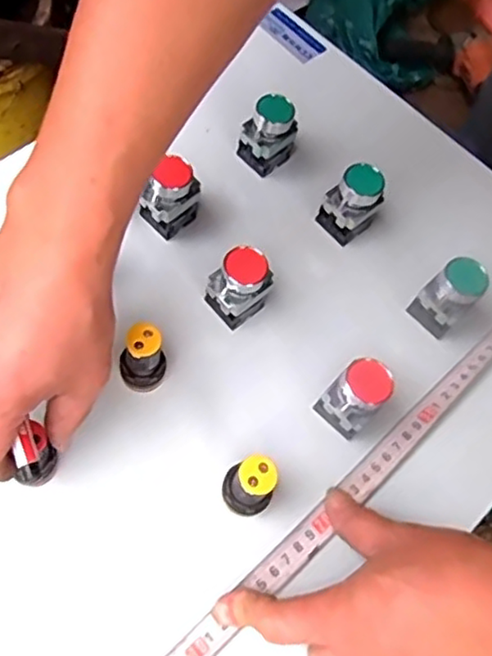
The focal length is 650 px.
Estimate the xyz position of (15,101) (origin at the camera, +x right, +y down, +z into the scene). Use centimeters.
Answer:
(-32.1, -31.7, 86.6)

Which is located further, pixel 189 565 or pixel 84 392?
pixel 189 565

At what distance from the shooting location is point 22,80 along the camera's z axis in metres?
0.853

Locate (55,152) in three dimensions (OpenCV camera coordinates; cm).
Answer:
(-8.5, -7.9, 28.1)

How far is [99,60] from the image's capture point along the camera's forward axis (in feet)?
0.905

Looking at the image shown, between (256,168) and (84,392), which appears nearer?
(84,392)

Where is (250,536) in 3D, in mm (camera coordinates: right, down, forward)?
(2, 123, 390)

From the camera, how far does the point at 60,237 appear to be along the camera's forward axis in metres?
0.282

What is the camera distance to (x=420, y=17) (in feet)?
4.156

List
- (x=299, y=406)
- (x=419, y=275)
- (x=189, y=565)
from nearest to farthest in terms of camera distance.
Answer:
(x=189, y=565) → (x=299, y=406) → (x=419, y=275)

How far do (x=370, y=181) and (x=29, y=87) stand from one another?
625 mm

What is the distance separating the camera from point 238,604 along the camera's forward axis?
0.359 metres

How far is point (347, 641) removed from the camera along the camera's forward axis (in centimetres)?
32.3

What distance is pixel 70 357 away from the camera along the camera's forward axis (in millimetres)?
296

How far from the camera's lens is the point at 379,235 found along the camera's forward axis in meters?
0.482

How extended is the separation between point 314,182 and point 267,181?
3.7 centimetres

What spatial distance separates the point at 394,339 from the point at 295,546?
156 mm

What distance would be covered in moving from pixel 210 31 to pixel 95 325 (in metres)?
0.143

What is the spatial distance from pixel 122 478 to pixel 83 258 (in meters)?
0.172

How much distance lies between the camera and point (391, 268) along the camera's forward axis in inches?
18.63

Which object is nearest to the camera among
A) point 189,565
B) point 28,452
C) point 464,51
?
point 28,452

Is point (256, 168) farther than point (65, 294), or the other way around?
point (256, 168)

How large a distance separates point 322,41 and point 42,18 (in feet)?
1.620
